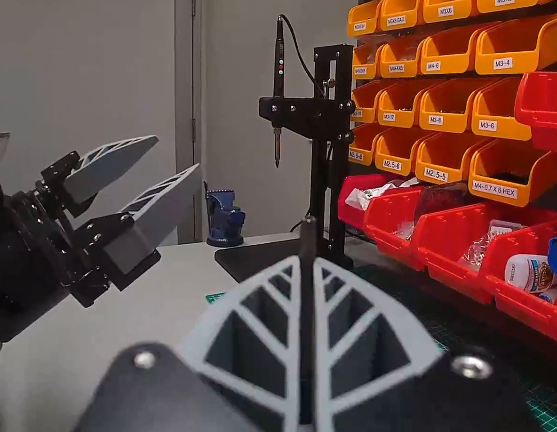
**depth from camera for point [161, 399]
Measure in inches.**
2.9 in.

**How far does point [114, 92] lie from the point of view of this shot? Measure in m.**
2.165 m, roughly.

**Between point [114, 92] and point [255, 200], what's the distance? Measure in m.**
Estimated: 0.955 m.

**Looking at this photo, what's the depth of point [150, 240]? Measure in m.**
Point [150, 240] sits about 0.291 m away.

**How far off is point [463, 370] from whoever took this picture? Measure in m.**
Roughly 0.075 m.

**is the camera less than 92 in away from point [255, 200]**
Yes

